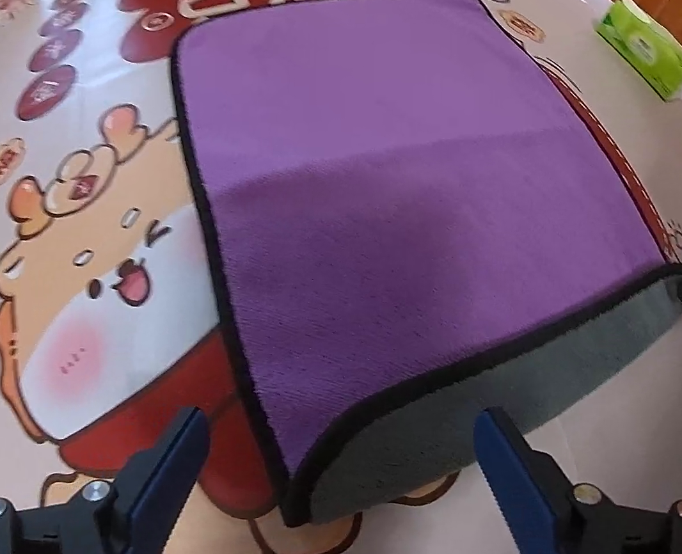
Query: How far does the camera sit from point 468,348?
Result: The depth is 17.1 cm.
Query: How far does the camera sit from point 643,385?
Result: The depth is 18.3 cm.
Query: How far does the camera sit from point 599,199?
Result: The depth is 22.6 cm.
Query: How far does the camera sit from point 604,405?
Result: The depth is 17.5 cm.
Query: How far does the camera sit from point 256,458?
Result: The depth is 14.7 cm.
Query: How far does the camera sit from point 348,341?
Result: The depth is 16.6 cm.
